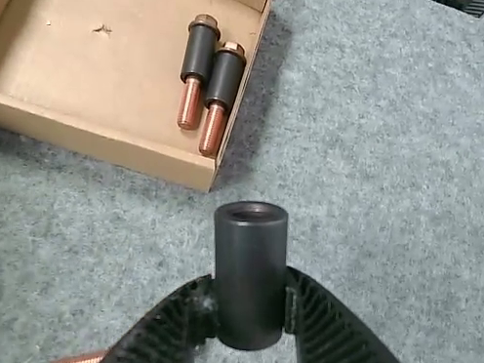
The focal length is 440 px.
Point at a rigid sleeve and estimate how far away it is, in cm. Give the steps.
Pixel: (251, 272)
Endpoints: (215, 276), (285, 276)
Span in pixels = 285 - 215 = 70 px
Physical span ~ 1.9 cm
Depth = focal length * physical span / span in pixels = 440 * 1.9 / 70 = 11.9 cm
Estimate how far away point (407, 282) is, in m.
0.282
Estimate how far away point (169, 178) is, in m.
0.263
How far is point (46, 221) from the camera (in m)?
0.248
